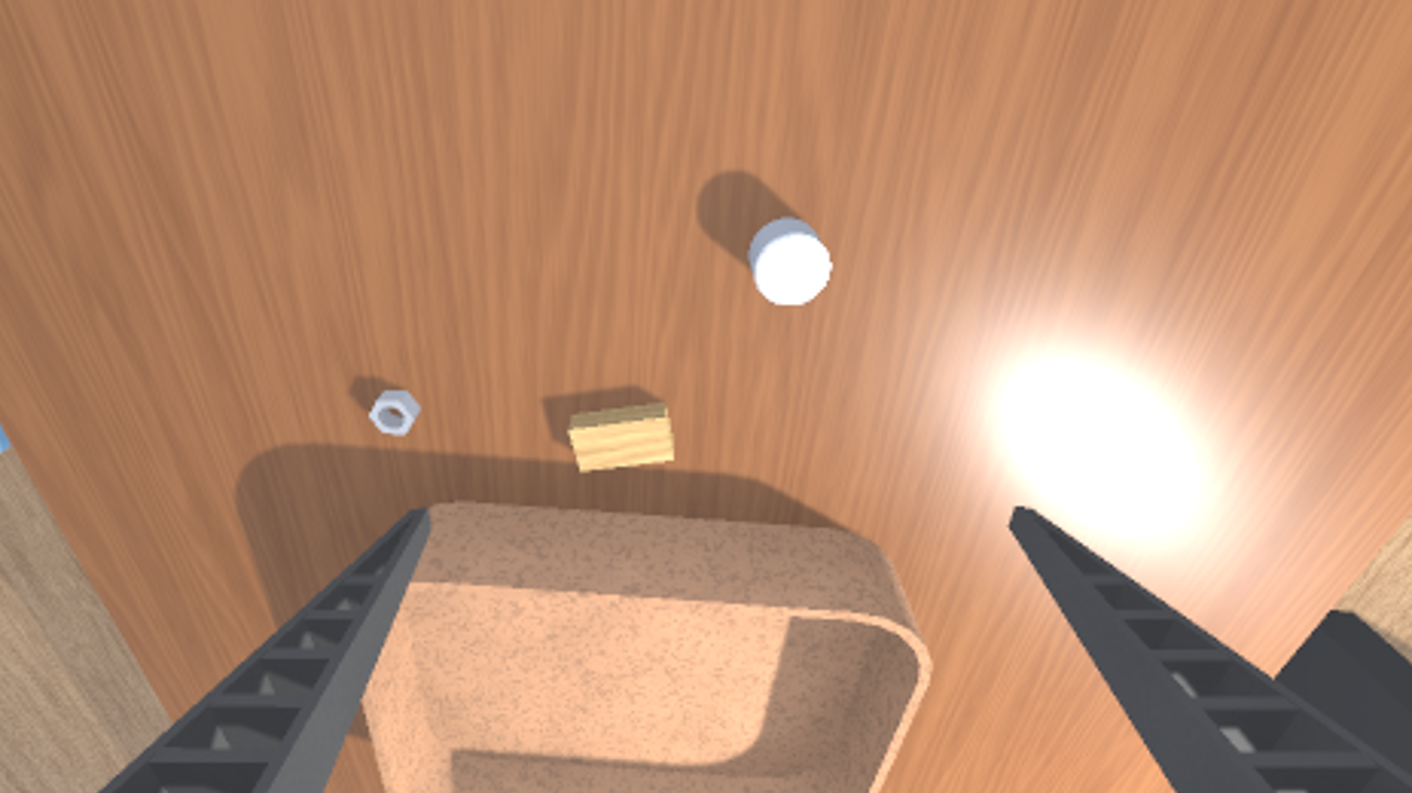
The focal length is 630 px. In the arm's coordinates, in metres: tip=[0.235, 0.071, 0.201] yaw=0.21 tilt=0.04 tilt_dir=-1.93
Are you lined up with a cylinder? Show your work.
Cylinder: pixel (788, 260)
Where the gripper would land: (693, 230)
Offset right in the image: about 0.037 m
Offset up in the image: about -0.005 m
Image right, in the arm's axes = (cos(yaw), sin(yaw)) = (cos(0.21), sin(0.21)) = (0.978, 0.208)
Image up, in the arm's axes = (-sin(yaw), cos(yaw)) = (-0.208, 0.978)
Move = offset right * image right + offset up * image up = 0.037 * (0.978, 0.208) + (-0.005) * (-0.208, 0.978) = (0.037, 0.003) m
Goal = tip + move = (0.235, 0.071) + (0.037, 0.003) = (0.272, 0.074) m
Distance to move = sqrt(0.037^2 + 0.003^2) = 0.037 m
Lined up (within 0.02 m)? 0.037 >= 0.02, so no
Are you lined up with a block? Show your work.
Block: pixel (623, 437)
Where the gripper would land: (693, 230)
Offset right in the image: about -0.033 m
Offset up in the image: about -0.097 m
Image right, in the arm's axes = (cos(yaw), sin(yaw)) = (cos(0.21), sin(0.21)) = (0.978, 0.208)
Image up, in the arm's axes = (-sin(yaw), cos(yaw)) = (-0.208, 0.978)
Move = offset right * image right + offset up * image up = -0.033 * (0.978, 0.208) + (-0.097) * (-0.208, 0.978) = (-0.012, -0.102) m
Goal = tip + move = (0.235, 0.071) + (-0.012, -0.102) = (0.223, -0.031) m
Distance to move = sqrt((-0.012)^2 + (-0.102)^2) = 0.103 m
Lined up (within 0.02 m)? 0.103 >= 0.02, so no
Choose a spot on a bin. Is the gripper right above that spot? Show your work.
Bin: pixel (645, 684)
Where the gripper would land: (693, 230)
Offset right in the image: about -0.028 m
Offset up in the image: about -0.303 m
Image right, in the arm's axes = (cos(yaw), sin(yaw)) = (cos(0.21), sin(0.21)) = (0.978, 0.208)
Image up, in the arm's axes = (-sin(yaw), cos(yaw)) = (-0.208, 0.978)
Move = offset right * image right + offset up * image up = -0.028 * (0.978, 0.208) + (-0.303) * (-0.208, 0.978) = (0.036, -0.302) m
Goal = tip + move = (0.235, 0.071) + (0.036, -0.302) = (0.271, -0.231) m
Distance to move = sqrt(0.036^2 + (-0.302)^2) = 0.304 m
Lined up (within 0.02 m)? 0.304 >= 0.02, so no
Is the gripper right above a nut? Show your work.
Nut: pixel (391, 419)
Where the gripper would land: (693, 230)
Offset right in the image: about -0.149 m
Offset up in the image: about -0.093 m
Image right, in the arm's axes = (cos(yaw), sin(yaw)) = (cos(0.21), sin(0.21)) = (0.978, 0.208)
Image up, in the arm's axes = (-sin(yaw), cos(yaw)) = (-0.208, 0.978)
Move = offset right * image right + offset up * image up = -0.149 * (0.978, 0.208) + (-0.093) * (-0.208, 0.978) = (-0.126, -0.122) m
Goal = tip + move = (0.235, 0.071) + (-0.126, -0.122) = (0.109, -0.051) m
Distance to move = sqrt((-0.126)^2 + (-0.122)^2) = 0.175 m
Lined up (within 0.02 m)? 0.175 >= 0.02, so no
